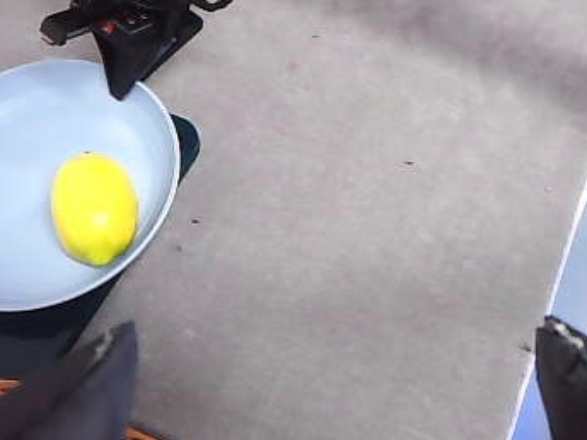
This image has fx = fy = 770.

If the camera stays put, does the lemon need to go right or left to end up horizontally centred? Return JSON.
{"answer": "right"}
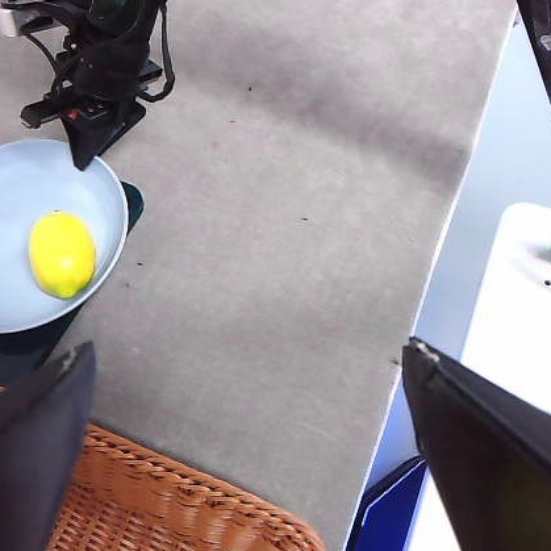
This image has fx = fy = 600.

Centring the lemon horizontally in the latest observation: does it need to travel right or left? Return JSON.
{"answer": "right"}
